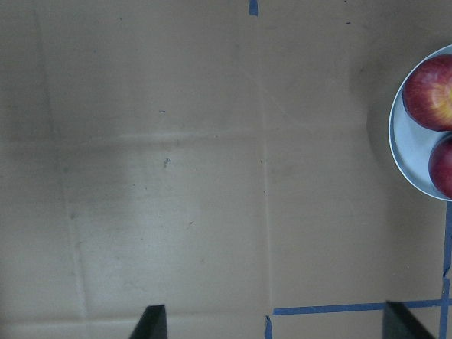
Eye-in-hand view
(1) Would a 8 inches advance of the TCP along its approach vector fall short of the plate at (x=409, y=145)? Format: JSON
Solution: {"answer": true}
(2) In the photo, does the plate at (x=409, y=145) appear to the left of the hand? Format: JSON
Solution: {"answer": false}
